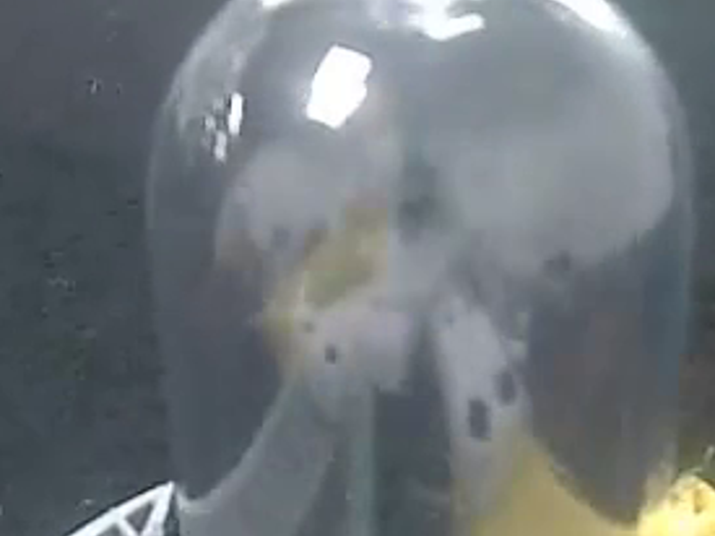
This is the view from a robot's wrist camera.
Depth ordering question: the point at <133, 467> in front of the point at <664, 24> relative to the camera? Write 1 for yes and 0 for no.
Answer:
1
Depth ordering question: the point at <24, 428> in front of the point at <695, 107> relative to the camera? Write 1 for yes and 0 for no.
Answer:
1
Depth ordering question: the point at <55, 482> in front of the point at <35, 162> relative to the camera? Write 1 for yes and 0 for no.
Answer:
1
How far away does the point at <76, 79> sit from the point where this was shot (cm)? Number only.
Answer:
28.7
